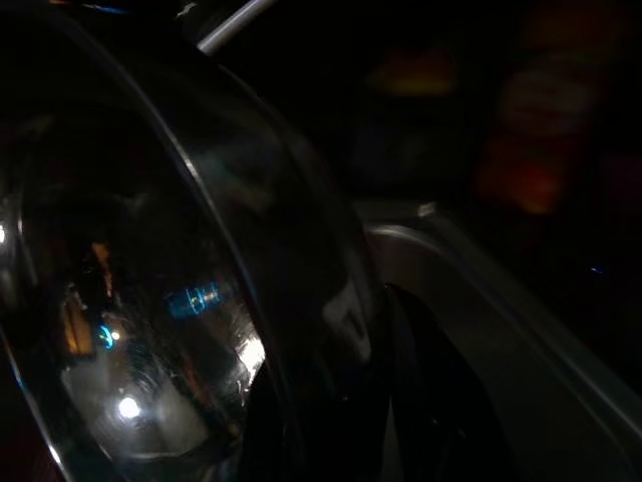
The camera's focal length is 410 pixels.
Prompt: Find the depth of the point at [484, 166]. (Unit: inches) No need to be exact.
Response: approx. 18 inches

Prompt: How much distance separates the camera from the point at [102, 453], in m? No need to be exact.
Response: approx. 0.17 metres

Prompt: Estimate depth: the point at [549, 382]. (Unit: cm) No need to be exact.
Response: approx. 29 centimetres

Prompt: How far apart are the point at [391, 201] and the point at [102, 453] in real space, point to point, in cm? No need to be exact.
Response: approx. 38 centimetres

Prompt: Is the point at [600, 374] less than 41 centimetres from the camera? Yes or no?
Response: yes

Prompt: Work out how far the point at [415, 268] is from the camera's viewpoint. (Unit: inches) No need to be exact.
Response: approx. 17 inches

